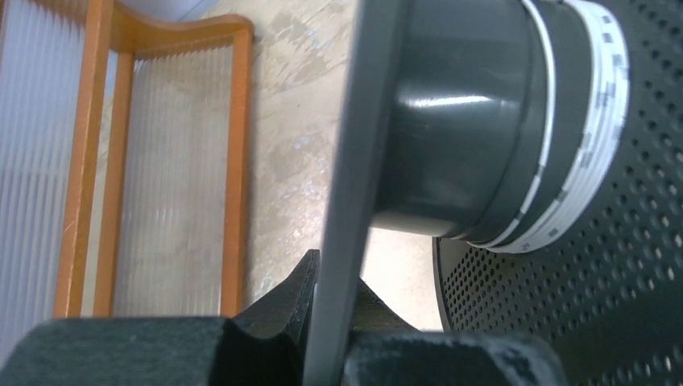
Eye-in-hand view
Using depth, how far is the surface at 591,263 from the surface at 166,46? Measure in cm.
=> approx 48.6 centimetres
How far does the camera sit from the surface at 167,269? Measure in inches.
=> Depth: 15.8 inches.
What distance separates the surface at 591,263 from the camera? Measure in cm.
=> It's about 8.5 centimetres away.
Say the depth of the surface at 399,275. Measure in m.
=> The surface at 399,275 sits about 0.332 metres away.
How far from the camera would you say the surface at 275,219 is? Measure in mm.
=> 373 millimetres or so.
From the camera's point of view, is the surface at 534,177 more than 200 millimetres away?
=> No
